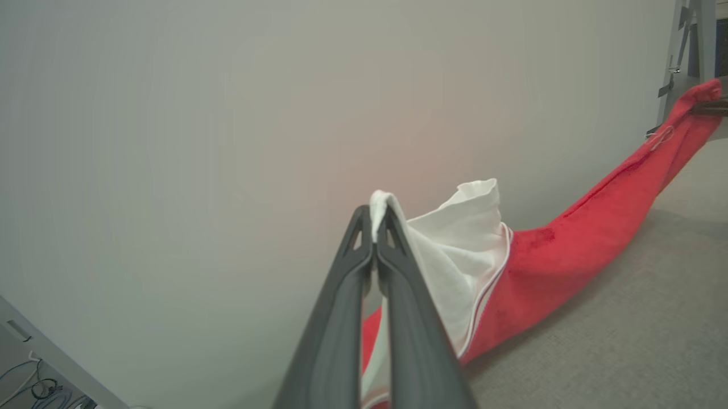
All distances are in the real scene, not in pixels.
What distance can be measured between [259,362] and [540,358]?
0.426 metres

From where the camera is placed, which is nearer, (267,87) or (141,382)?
(267,87)

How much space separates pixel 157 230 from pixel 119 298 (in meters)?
0.117

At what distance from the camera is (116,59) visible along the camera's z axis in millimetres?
261

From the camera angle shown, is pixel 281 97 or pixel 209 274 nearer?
pixel 281 97

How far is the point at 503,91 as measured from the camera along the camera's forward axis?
40.6 cm

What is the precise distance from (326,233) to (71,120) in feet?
1.014

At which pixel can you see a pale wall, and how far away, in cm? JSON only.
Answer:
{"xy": [170, 113], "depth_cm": 29.3}

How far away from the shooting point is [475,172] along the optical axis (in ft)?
1.448

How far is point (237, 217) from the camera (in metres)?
0.357

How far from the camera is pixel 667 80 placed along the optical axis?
0.512m

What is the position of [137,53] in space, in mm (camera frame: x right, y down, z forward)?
(-223, -141, 264)

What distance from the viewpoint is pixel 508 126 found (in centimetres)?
43.2

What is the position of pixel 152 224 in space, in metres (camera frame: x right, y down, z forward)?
(-0.256, 0.036, 0.329)

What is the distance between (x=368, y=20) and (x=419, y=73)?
9.0 centimetres

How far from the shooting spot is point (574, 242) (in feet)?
0.868

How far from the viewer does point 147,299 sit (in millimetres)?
362

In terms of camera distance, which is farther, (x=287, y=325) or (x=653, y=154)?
(x=287, y=325)
